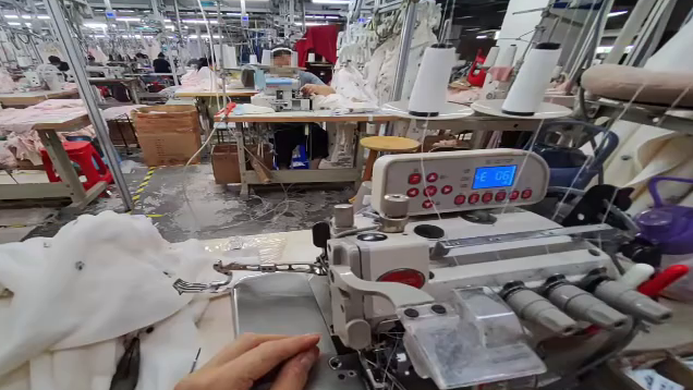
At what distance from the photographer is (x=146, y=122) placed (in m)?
2.969

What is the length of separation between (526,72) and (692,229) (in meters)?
0.316

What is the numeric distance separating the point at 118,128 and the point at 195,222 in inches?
91.97

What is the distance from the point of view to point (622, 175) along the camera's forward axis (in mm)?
685

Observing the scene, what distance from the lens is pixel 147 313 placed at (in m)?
0.339

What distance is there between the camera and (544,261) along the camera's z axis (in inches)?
10.24

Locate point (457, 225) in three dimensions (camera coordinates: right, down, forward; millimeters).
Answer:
(88, 34, 291)

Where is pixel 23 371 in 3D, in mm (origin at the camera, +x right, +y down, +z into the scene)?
(-284, 206, 255)

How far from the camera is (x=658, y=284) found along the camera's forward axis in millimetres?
270

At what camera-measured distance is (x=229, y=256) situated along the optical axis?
20.89 inches

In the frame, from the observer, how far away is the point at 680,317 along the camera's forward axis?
0.472m

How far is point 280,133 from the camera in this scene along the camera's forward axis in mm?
2355

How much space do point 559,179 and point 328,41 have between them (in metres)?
3.292

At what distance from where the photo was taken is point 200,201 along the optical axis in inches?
91.46

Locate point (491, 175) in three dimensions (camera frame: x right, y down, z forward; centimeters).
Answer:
(11.7, -2.1, 30.1)
